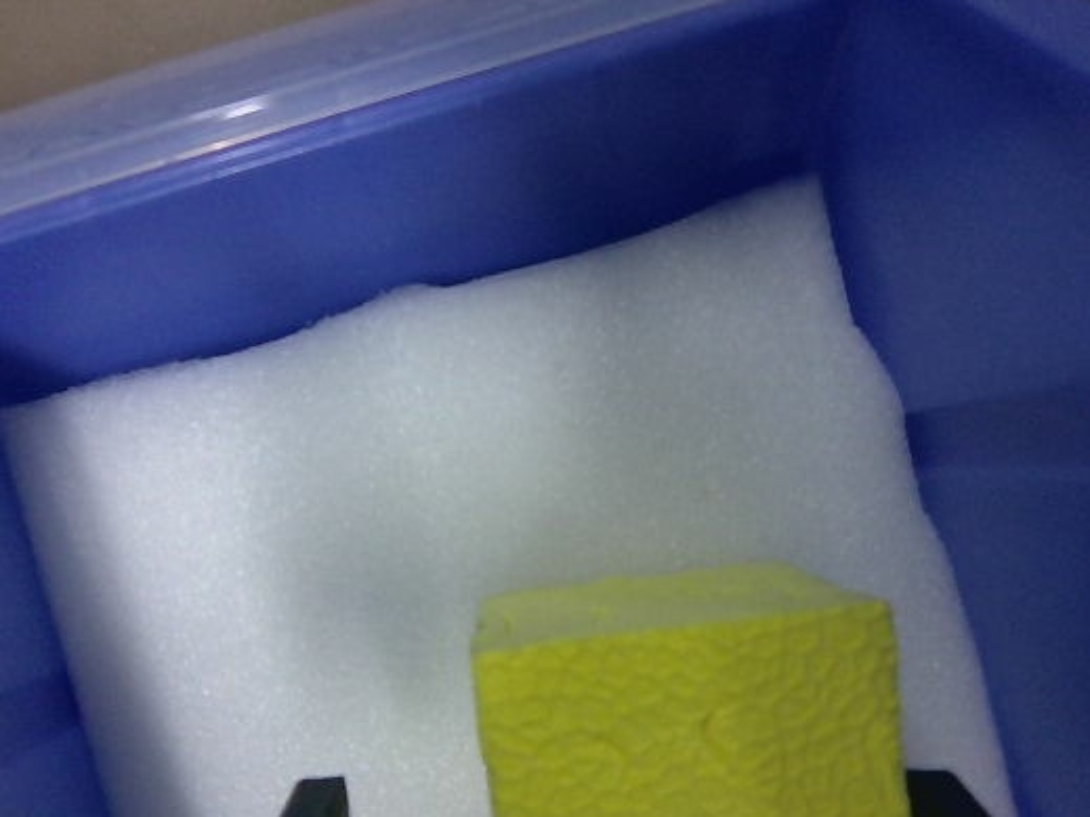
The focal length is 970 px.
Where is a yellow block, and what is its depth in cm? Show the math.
Position in the image: (694, 746)
Edge pixels: (493, 796), (900, 754)
Apparent span = √((900 - 493)² + (796 - 754)²) = 409 px
Physical span ≈ 5.5 cm
Distance from the camera = focal length · physical span / apparent span = 970 · 5.5 / 409 = 13.0 cm
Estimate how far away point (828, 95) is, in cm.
17.7
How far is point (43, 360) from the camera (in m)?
0.186
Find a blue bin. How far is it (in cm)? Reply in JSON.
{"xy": [1007, 143], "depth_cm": 13.2}
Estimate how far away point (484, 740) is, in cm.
13.5
